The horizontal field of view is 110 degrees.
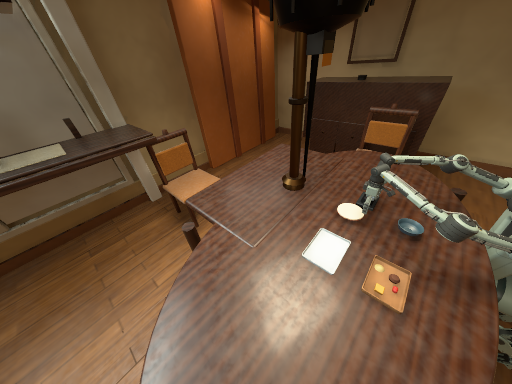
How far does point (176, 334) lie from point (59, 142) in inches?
82.21

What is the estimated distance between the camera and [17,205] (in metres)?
1.748

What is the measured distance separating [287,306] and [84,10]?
2.949m

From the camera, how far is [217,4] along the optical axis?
2.265m

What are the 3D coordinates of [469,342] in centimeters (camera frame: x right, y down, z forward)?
(71.1, 50.1, 60.2)

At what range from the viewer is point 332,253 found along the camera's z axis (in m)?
0.892

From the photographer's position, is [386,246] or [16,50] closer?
[386,246]

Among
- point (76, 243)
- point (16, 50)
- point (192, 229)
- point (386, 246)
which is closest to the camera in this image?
point (386, 246)

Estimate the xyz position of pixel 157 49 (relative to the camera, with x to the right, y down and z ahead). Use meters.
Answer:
(-1.209, -1.749, 2.219)

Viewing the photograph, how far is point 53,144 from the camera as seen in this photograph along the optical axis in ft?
5.422

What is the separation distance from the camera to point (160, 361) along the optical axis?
626mm

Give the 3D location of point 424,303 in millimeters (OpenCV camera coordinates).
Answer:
(652, 431, 699)

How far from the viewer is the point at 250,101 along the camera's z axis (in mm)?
3295

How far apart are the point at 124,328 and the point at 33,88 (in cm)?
217.6

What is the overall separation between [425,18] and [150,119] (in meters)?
3.790

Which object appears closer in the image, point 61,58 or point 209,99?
point 61,58

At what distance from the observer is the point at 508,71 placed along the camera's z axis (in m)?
2.107

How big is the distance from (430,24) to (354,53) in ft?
2.908

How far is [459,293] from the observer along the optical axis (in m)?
0.718

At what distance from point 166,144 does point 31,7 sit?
1537 mm

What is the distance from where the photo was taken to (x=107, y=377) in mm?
1174

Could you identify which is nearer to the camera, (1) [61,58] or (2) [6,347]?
(2) [6,347]

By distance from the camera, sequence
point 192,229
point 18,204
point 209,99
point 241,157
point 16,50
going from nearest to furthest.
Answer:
1. point 192,229
2. point 16,50
3. point 18,204
4. point 209,99
5. point 241,157
